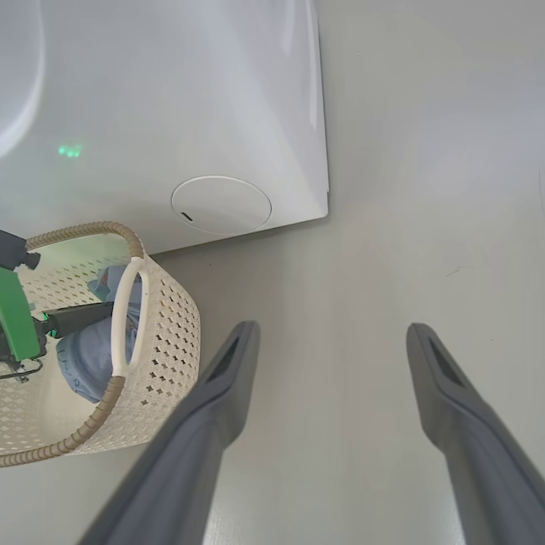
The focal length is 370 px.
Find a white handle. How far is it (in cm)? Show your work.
Pixel: (137, 266)
Endpoints: (122, 375), (137, 256)
Size in pixels = sqrt((137 - 122)^2 + (375 - 256)^2) = 120 px
True size: about 10.3 cm
Distance from the camera = focal length * true size / size in pixels = 370 * 10.3 / 120 = 31.8 cm
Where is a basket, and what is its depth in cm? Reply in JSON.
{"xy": [3, 422], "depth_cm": 42.6}
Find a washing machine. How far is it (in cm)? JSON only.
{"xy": [43, 116], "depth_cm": 28.4}
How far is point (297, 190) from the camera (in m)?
0.396
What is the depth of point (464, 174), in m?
0.431
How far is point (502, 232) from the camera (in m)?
0.390
